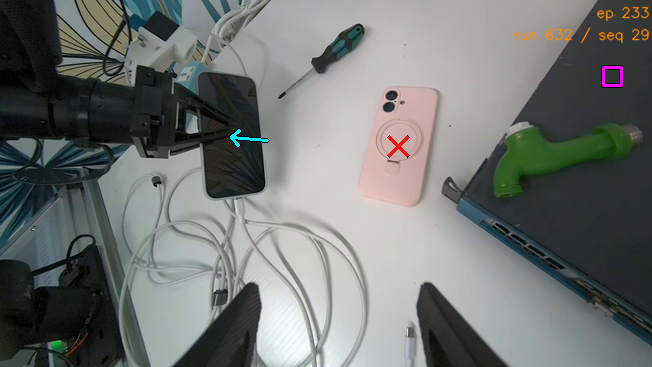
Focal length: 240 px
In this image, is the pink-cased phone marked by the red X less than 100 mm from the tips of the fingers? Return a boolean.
False
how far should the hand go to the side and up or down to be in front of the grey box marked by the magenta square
254 mm right / 51 mm up.
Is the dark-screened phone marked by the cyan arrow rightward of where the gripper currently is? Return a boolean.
False
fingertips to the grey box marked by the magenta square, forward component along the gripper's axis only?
About 171 mm.
